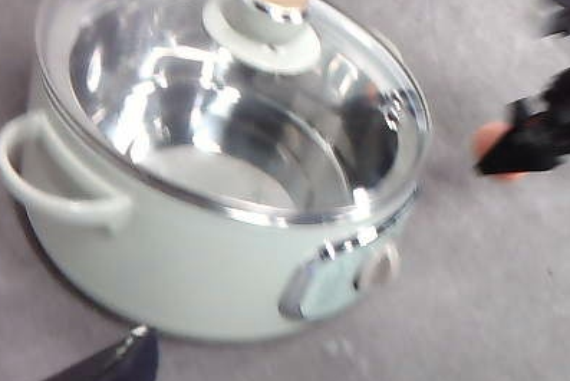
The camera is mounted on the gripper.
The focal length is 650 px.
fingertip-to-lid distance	40.9 centimeters.
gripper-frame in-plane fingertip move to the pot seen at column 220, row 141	12.7 centimeters to the left; 5.6 centimeters down.
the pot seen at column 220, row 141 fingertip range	41.8 centimeters.
